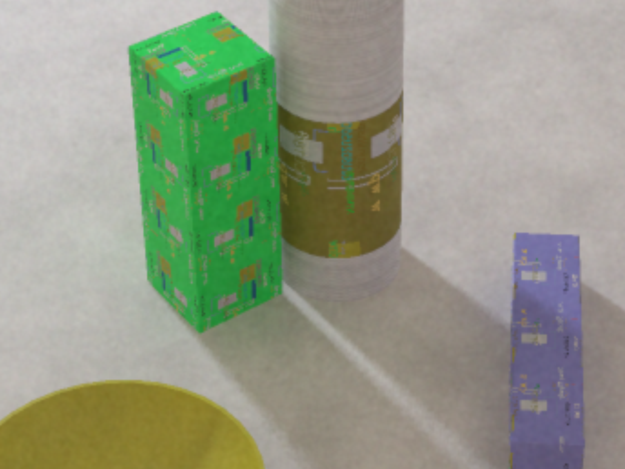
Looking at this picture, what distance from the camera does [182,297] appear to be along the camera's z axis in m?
1.413

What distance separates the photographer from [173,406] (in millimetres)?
1319

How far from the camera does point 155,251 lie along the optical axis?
55.99 inches

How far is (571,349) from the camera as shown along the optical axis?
4.387ft

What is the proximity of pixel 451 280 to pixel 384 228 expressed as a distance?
7.3cm

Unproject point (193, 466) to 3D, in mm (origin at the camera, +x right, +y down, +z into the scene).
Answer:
(-74, 144, 1305)

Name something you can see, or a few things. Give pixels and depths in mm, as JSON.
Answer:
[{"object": "bottle", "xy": [338, 99], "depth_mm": 1323}, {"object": "box", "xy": [208, 168], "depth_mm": 1331}]

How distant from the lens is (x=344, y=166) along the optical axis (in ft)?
4.458

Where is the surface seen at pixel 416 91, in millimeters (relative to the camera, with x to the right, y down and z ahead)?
(82, -112, 1622)

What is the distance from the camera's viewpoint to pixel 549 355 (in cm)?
133.4

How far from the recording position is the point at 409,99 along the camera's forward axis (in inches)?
63.56

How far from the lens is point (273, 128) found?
53.05 inches
